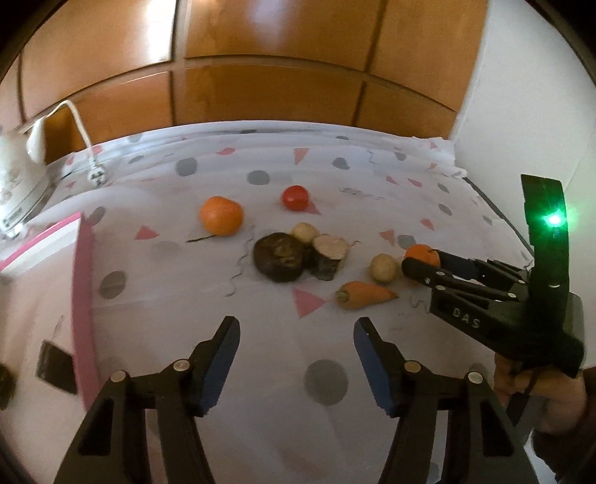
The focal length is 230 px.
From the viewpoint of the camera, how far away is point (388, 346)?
85mm

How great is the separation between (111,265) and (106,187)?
0.477ft

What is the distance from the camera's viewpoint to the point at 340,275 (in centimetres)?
19.8

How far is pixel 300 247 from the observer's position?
0.19 metres

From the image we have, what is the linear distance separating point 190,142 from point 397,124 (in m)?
0.49

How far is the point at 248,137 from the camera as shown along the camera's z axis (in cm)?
36.0

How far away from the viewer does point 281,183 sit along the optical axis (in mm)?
284

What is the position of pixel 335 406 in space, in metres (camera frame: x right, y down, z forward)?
(0.025, 0.093, 0.122)

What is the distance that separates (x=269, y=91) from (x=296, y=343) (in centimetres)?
43.7

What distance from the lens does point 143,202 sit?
8.45 inches

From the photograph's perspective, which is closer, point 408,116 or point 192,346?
point 192,346

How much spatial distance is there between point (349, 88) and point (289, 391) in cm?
53.6

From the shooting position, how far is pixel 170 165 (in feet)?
0.83

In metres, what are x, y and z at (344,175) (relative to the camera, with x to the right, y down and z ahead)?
(0.073, -0.127, 0.325)

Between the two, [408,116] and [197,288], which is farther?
[408,116]

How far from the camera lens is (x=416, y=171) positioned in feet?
1.29

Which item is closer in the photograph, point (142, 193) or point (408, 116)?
point (142, 193)
